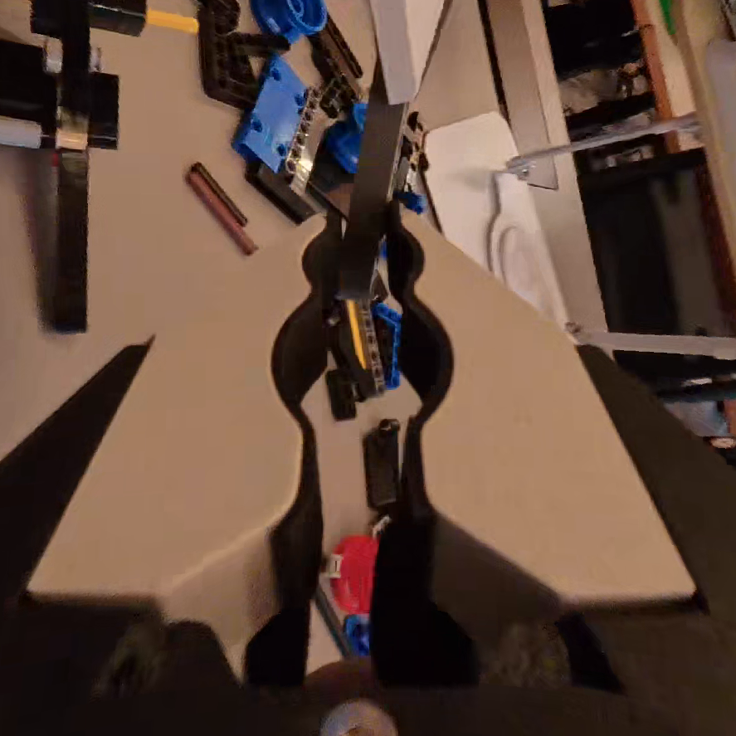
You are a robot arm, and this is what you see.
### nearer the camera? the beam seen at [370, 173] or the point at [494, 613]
The point at [494, 613].

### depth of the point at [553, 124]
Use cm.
62.7 centimeters.

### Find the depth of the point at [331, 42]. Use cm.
31.9 centimeters.

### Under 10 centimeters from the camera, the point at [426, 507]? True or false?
True.

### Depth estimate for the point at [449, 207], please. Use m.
0.413 meters.

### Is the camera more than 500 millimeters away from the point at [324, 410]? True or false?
False.

